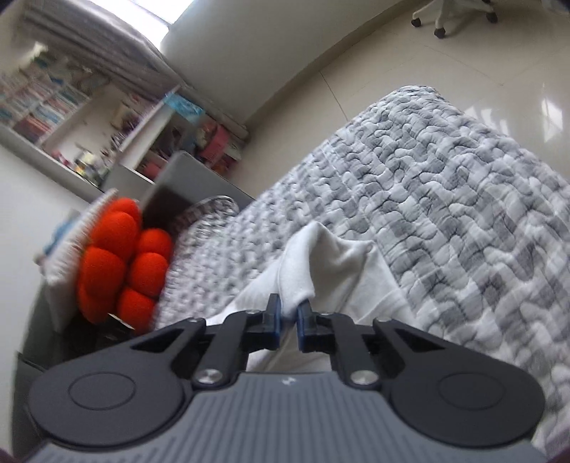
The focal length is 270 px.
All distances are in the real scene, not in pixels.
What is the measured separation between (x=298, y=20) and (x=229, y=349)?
207.8cm

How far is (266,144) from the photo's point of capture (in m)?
1.740

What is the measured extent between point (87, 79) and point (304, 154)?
179.1 cm

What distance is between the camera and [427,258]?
0.185m

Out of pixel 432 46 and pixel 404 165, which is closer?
pixel 404 165

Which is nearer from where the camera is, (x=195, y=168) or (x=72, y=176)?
(x=195, y=168)

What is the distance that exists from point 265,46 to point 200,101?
2.115ft

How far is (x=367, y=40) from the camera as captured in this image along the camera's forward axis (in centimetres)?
145.7

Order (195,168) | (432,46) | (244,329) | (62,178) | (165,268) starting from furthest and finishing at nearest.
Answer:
(62,178), (432,46), (195,168), (165,268), (244,329)

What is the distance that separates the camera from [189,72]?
1.679 m

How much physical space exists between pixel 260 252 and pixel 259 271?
1.22 inches

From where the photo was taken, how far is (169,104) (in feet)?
4.860

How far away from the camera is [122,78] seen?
1.508 meters

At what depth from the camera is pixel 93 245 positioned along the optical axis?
547mm

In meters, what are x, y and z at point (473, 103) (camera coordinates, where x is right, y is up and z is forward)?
(0.638, 0.452, 0.646)

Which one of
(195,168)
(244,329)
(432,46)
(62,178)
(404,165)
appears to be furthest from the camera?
(62,178)

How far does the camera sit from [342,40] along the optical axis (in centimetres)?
153.1

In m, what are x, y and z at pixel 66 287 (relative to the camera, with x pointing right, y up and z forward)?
(-0.566, -0.132, 0.496)

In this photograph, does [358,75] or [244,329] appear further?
[358,75]

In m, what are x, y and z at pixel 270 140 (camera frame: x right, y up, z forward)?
(-0.107, 0.652, 1.719)

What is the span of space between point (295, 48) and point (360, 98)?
867mm

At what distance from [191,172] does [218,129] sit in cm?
131.5

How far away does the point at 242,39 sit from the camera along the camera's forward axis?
1.525m
